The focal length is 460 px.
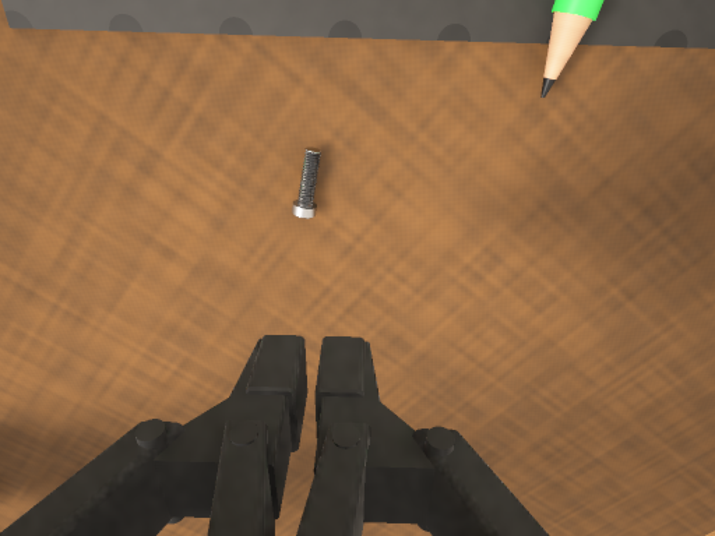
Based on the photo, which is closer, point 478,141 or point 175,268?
point 478,141

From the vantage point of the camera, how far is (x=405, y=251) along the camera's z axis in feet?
0.613

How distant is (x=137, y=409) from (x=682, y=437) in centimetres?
28.1

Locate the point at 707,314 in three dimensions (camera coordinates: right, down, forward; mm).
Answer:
(154, 21, 201)

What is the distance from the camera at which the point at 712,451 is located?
243mm

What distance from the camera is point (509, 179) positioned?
0.564ft

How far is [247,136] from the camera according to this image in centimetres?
16.5

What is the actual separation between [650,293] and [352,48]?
0.159 metres

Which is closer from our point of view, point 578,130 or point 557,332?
point 578,130

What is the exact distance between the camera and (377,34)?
0.484 feet

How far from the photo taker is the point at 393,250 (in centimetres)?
18.7

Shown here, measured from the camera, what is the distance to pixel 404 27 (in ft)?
0.481

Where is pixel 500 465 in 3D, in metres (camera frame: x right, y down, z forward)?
(0.078, 0.108, 0.250)

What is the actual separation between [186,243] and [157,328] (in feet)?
0.156

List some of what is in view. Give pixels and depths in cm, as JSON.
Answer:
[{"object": "bolt", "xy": [307, 186], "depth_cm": 16.6}]

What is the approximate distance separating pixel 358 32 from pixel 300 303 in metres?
0.108

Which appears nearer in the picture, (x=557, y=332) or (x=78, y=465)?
(x=557, y=332)

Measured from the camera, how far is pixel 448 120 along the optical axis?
162 millimetres
